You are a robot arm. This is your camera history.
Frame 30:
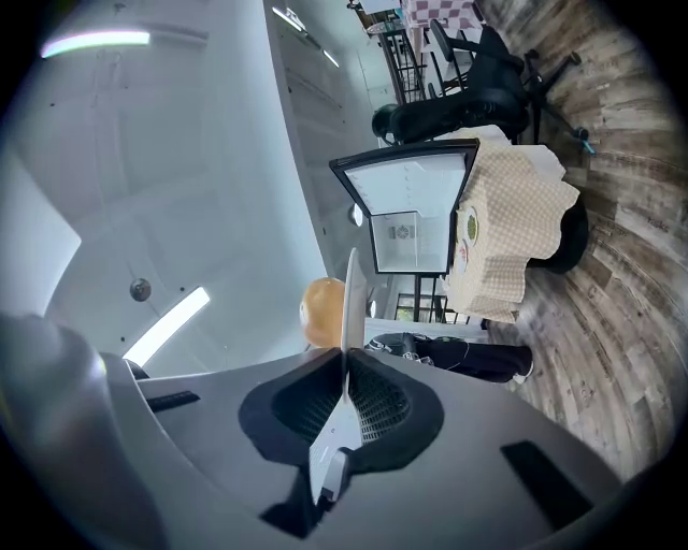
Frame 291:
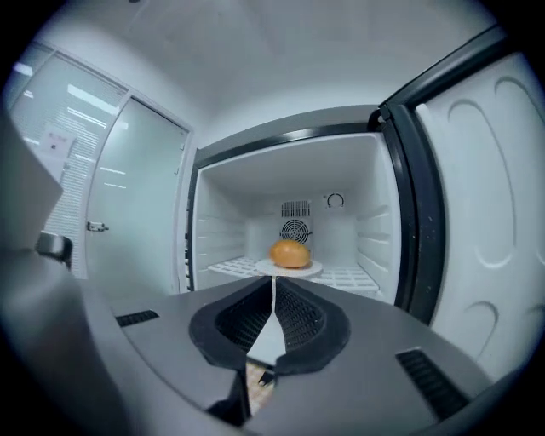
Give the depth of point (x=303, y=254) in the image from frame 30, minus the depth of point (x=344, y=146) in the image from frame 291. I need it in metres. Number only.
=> 2.09
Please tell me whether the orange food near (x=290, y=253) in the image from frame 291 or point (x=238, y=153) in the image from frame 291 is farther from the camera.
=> orange food near (x=290, y=253) in the image from frame 291
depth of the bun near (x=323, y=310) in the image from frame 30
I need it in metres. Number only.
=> 0.13
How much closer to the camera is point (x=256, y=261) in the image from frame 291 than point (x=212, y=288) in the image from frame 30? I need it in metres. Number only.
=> 1.67
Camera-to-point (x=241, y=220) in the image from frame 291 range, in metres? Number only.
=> 0.42
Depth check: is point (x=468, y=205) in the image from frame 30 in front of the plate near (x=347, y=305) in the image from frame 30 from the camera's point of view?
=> no
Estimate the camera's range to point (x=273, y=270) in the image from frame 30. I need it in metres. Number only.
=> 2.70
